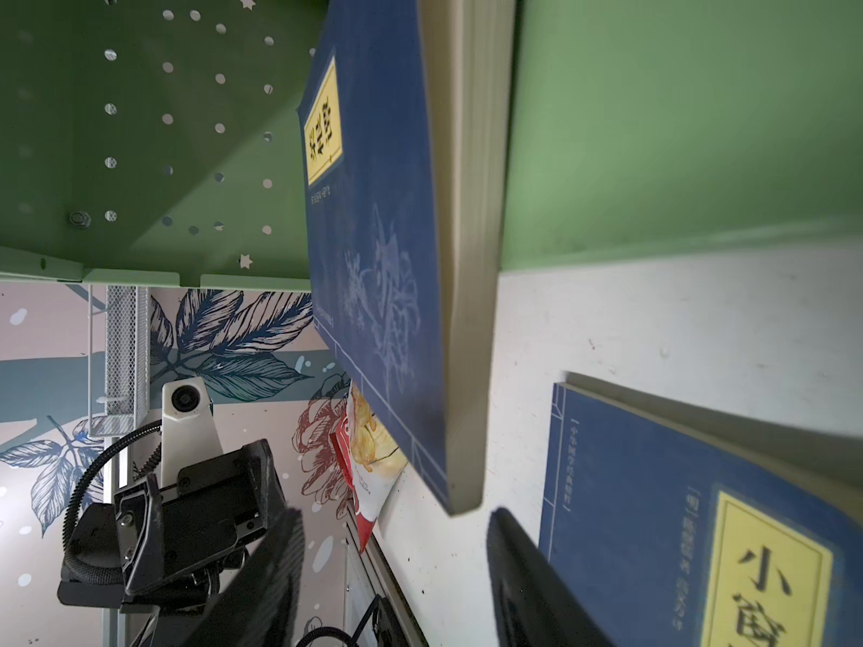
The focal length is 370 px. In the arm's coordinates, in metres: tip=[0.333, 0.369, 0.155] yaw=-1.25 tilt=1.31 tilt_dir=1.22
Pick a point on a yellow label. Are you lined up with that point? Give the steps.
Yellow label: at (769, 564)
Going straight down, the gripper lands at: (707, 482)
Offset right in the image ≈ 0.014 m
Offset up in the image ≈ -0.021 m
Image right, in the arm's axes = (cos(yaw), sin(yaw)) = (cos(-1.25), sin(-1.25)) = (0.315, -0.949)
Image up, in the arm's axes = (-sin(yaw), cos(yaw)) = (0.949, 0.315)
Move = offset right * image right + offset up * image up = 0.014 * (0.315, -0.949) + (-0.021) * (0.949, 0.315) = (-0.016, -0.020) m
Target = tip + move = (0.333, 0.369) + (-0.016, -0.020) = (0.317, 0.349) m
Distance to move = sqrt((-0.016)^2 + (-0.020)^2) = 0.026 m
Lined up (within 0.02 m)? 0.026 >= 0.02, so no
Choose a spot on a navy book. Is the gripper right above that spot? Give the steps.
Navy book: at (693, 549)
Going straight down, the gripper lands at: (707, 482)
Offset right in the image ≈ -0.009 m
Offset up in the image ≈ -0.025 m
Image right, in the arm's axes = (cos(yaw), sin(yaw)) = (cos(-1.25), sin(-1.25)) = (0.315, -0.949)
Image up, in the arm's axes = (-sin(yaw), cos(yaw)) = (0.949, 0.315)
Move = offset right * image right + offset up * image up = -0.009 * (0.315, -0.949) + (-0.025) * (0.949, 0.315) = (-0.027, 0.001) m
Target = tip + move = (0.333, 0.369) + (-0.027, 0.001) = (0.306, 0.370) m
Distance to move = sqrt((-0.027)^2 + 0.001^2) = 0.027 m
Lined up (within 0.02 m)? 0.027 >= 0.02, so no
